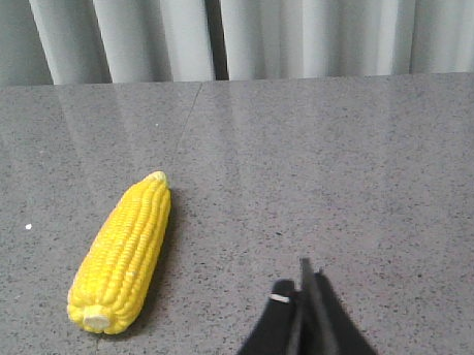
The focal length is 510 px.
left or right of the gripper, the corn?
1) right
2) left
2) left
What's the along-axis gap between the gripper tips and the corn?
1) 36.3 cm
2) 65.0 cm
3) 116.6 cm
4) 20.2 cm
4) 20.2 cm
